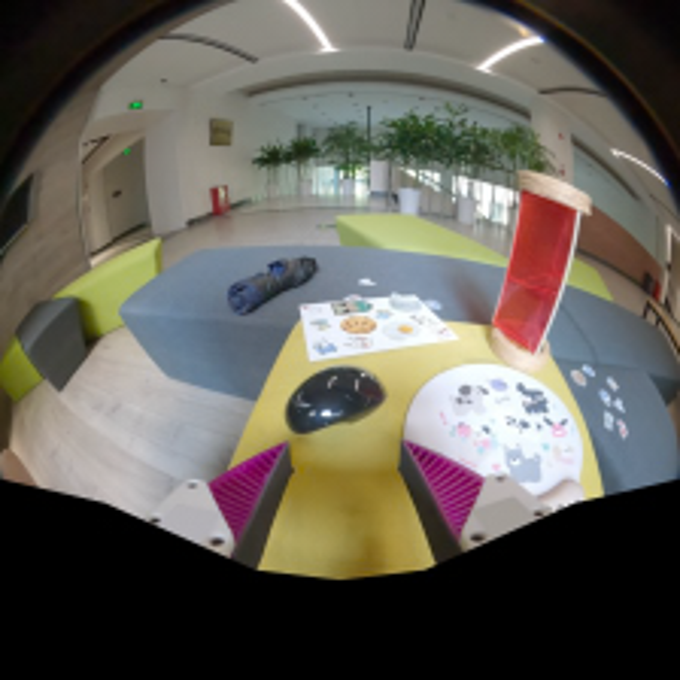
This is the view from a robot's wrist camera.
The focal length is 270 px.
How long is the black mouse at (335, 396) in reality?
Answer: 9.3 cm
How far away does the black mouse at (335, 396) sit from the point where this was shot?
Answer: 24.6 cm
